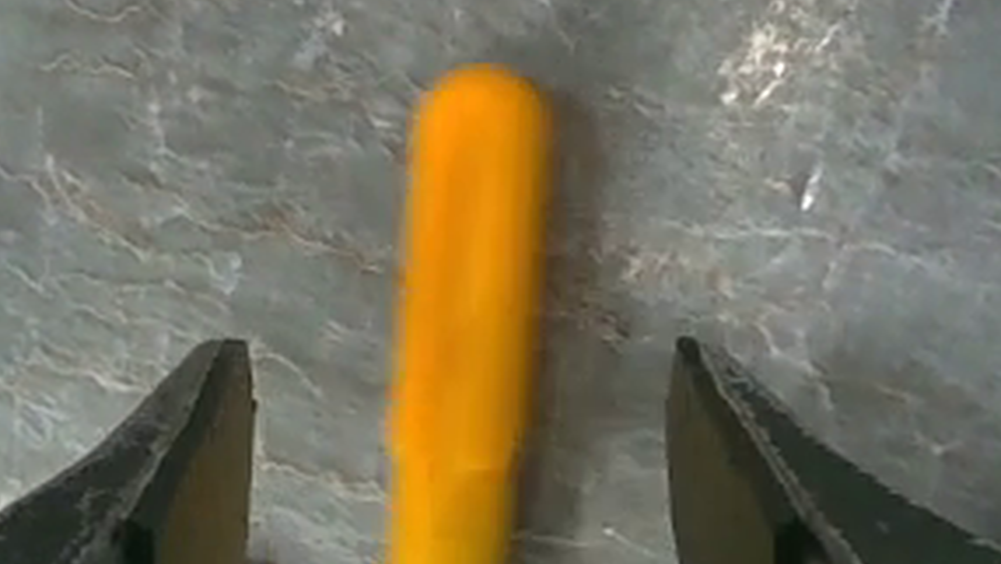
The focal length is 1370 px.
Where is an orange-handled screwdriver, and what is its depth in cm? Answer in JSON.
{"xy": [474, 362], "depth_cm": 17.5}
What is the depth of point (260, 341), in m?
0.210
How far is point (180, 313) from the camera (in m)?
0.217
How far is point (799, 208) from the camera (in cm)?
17.1
